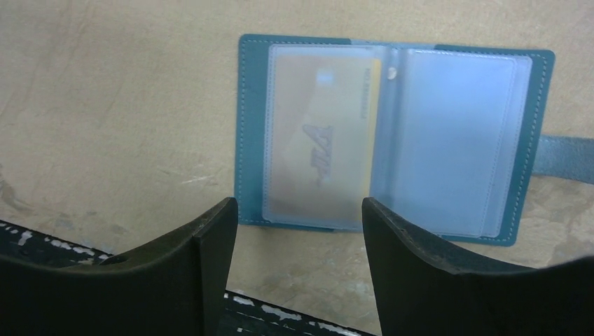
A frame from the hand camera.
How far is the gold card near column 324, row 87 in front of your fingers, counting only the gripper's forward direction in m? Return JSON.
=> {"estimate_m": 0.056}
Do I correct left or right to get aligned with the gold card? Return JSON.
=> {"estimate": "right"}
